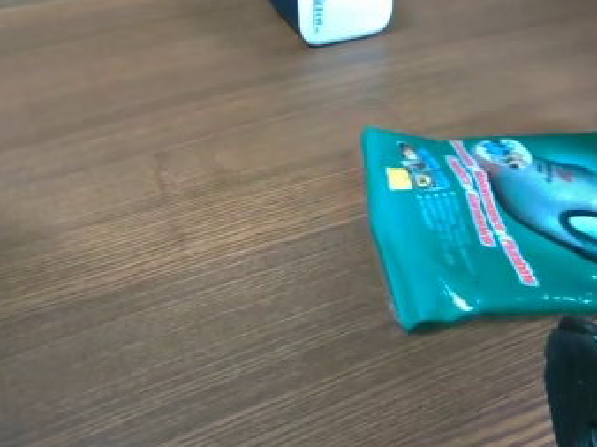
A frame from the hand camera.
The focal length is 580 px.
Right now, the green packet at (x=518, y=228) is 25 cm from the gripper tips.
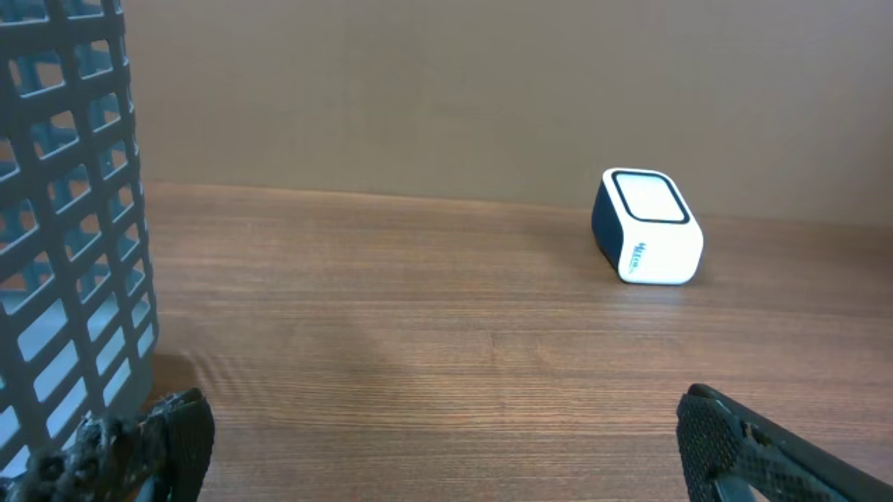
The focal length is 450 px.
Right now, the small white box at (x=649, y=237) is 42 cm from the gripper tips.
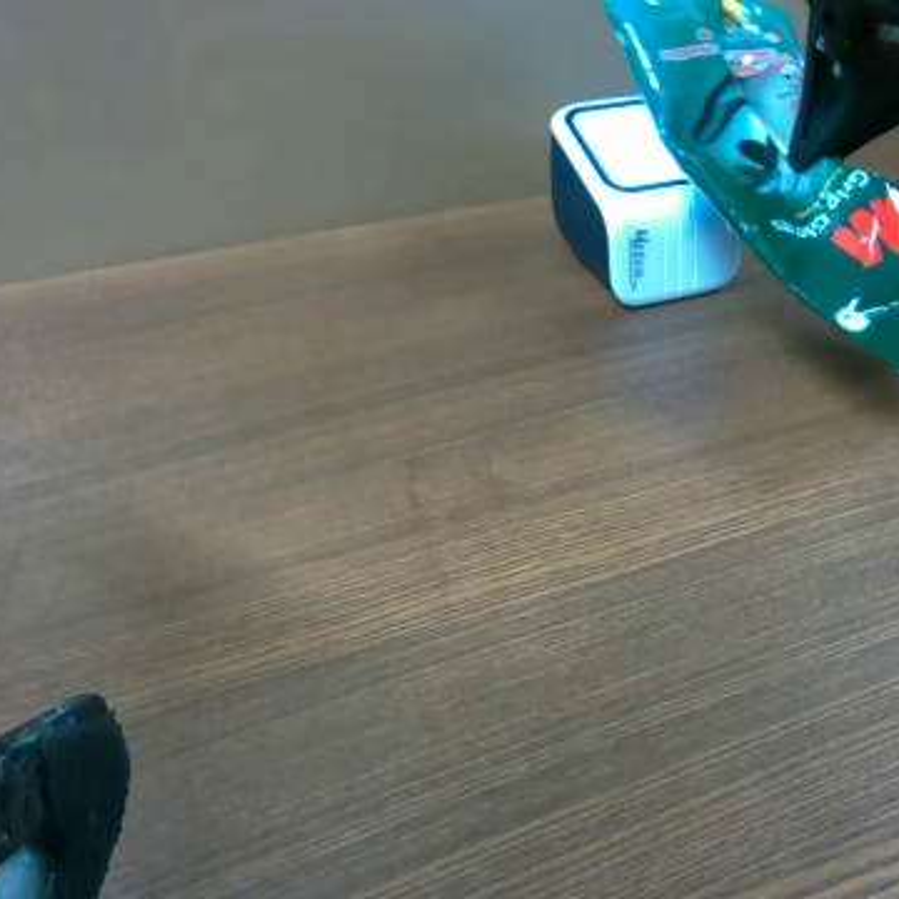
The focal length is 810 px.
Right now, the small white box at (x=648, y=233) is 40 cm from the gripper tips.
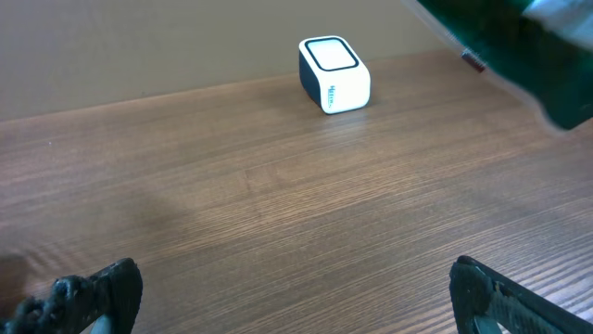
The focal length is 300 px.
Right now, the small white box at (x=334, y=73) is 41 cm from the gripper tips.
